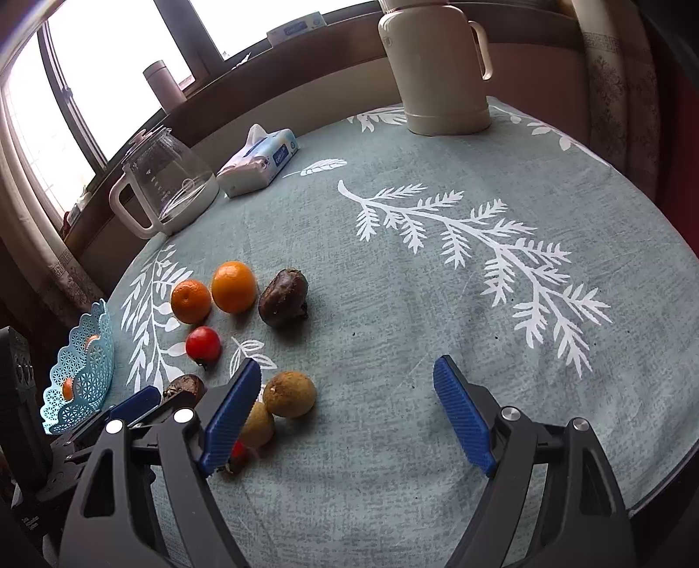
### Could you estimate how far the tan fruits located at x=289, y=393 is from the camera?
Somewhere near 12.6 cm.

